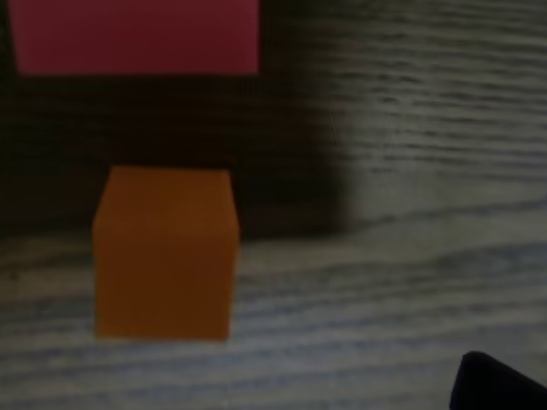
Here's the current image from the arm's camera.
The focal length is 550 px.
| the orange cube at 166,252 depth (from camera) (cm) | 9.6 |
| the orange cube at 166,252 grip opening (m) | 0.025 |
